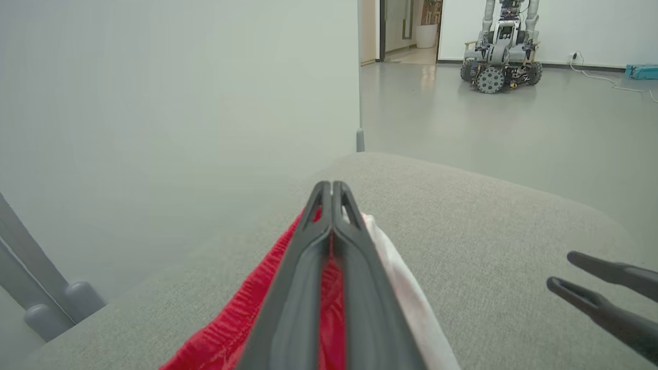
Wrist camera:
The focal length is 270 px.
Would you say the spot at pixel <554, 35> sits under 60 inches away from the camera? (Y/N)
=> N
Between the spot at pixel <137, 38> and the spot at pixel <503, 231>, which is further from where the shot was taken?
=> The spot at pixel <137, 38> sits farther back.
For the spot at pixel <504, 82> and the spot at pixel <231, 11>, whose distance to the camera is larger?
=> The spot at pixel <504, 82> is further.
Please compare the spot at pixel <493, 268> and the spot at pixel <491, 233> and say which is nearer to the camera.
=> The spot at pixel <493, 268> is closer.
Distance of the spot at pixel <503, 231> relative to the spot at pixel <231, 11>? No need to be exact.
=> 26 inches or so.
